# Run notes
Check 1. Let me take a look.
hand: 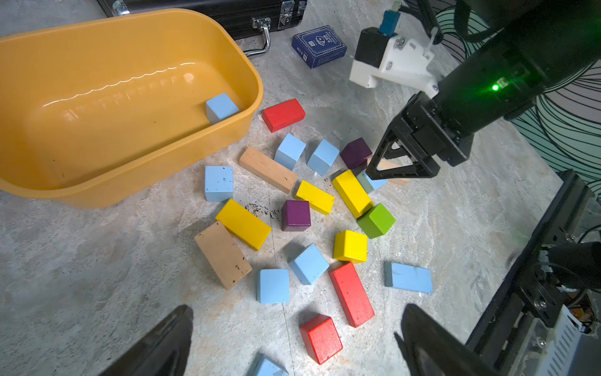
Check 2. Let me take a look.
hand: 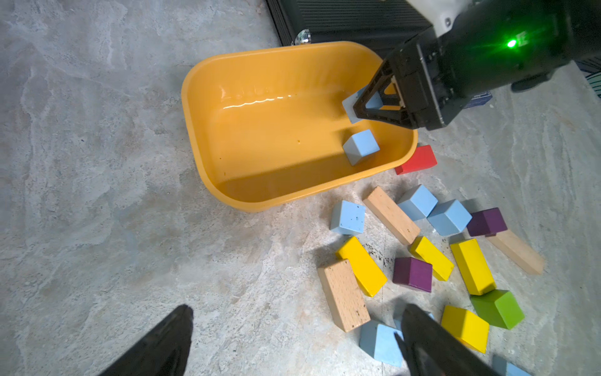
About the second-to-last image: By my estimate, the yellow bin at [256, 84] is 25 cm from the camera.
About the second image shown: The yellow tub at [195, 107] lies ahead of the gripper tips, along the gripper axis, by 17 cm.
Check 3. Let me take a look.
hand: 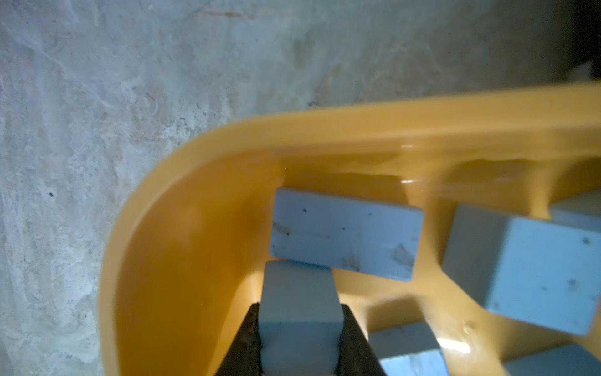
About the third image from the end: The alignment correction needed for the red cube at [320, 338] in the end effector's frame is 2 cm to the right and 13 cm down.
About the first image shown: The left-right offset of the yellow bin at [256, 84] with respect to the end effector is 5 cm to the left.
